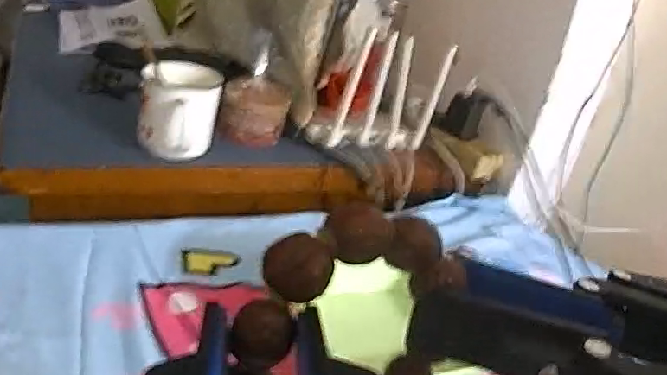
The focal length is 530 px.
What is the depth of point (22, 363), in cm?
33.5
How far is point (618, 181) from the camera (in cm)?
68.5
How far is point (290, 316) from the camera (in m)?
0.117
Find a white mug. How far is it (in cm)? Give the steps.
Location: (181, 95)
Edge pixels: (141, 107), (217, 114)
Size in the image = √((217 − 141)² + (114 − 107)²) = 76 px
Actual size ≈ 8.2 cm
Distance = focal length × actual size ÷ size in the image = 530 × 8.2 ÷ 76 = 57.2 cm
